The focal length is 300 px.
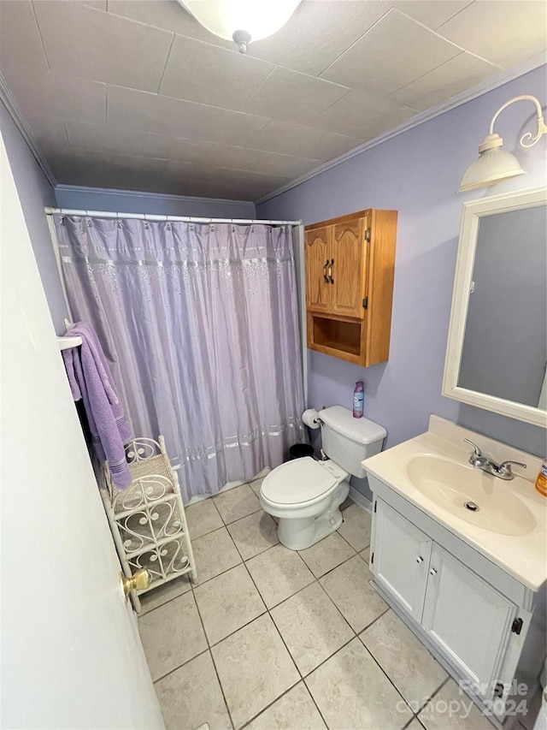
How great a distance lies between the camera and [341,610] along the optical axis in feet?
4.84

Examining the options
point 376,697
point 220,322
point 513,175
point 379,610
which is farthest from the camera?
point 220,322

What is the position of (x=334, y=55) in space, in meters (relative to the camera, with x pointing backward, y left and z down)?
(-0.90, -0.18, -0.94)

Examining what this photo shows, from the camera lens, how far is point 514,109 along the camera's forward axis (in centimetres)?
103

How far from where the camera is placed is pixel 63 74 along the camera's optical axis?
3.06ft

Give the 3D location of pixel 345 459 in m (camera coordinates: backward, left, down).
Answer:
(-1.86, -0.45, 0.59)

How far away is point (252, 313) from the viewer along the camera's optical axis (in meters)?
2.08

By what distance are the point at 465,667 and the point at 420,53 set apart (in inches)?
83.0

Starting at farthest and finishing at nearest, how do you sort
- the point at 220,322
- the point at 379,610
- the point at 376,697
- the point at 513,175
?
the point at 220,322, the point at 379,610, the point at 376,697, the point at 513,175

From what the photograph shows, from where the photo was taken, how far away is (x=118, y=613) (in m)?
0.66

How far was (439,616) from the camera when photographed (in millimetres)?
1192

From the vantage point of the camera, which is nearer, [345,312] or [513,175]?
[513,175]

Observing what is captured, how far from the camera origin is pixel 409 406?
1.62 m

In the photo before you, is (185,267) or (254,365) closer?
(185,267)

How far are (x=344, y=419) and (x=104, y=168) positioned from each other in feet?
6.81

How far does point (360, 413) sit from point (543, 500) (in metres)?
0.95

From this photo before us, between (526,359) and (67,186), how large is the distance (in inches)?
109

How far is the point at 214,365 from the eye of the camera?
2.01 metres

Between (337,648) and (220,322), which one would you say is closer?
(337,648)

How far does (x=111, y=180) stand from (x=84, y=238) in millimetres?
675

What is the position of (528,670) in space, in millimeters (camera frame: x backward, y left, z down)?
(-1052, -901, 1077)

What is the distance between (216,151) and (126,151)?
453mm

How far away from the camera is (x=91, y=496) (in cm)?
65
